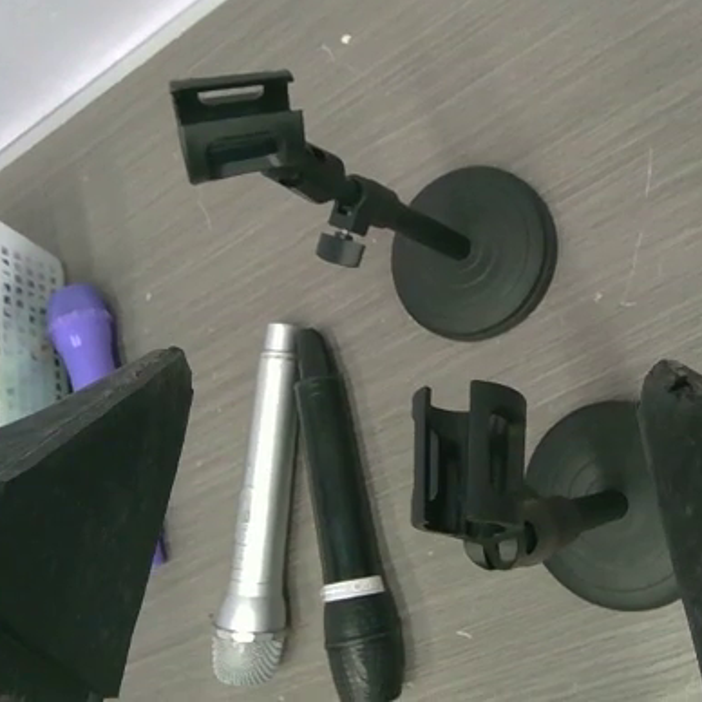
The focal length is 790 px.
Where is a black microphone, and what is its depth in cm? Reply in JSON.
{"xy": [364, 639], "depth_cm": 45.4}
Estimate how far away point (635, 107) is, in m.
0.478
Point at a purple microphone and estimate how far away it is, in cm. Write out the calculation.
Pixel: (82, 322)
Endpoints: (55, 345), (112, 319)
Span in pixels = √((112 - 55)² + (345 - 319)²) = 63 px
Real span ≈ 4.7 cm
Depth = focal length × real span / span in pixels = 790 × 4.7 / 63 = 58.9 cm
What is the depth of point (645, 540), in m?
0.412
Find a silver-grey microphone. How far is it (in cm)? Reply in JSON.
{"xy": [252, 612], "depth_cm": 49.4}
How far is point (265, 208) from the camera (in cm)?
59.9
